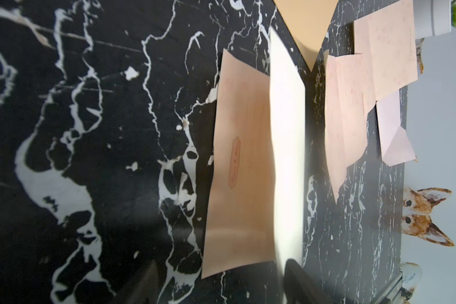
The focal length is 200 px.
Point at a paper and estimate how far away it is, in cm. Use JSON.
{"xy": [383, 30], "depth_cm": 33.6}
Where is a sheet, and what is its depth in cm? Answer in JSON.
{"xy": [306, 6], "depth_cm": 19.6}
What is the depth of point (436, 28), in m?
0.37
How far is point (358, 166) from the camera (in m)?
0.31
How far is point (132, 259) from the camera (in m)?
0.10
